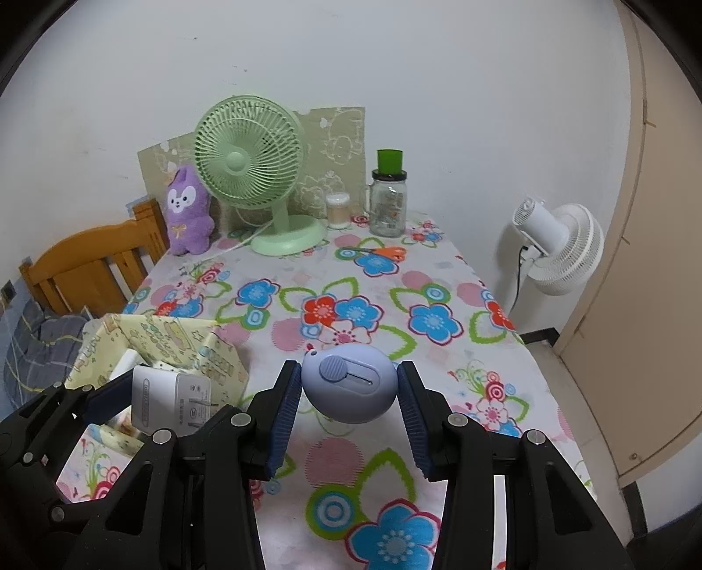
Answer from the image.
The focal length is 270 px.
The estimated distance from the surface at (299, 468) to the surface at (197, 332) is 17 cm.
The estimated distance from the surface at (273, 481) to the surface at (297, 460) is 3 cm.
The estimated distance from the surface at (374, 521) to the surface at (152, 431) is 20 cm.
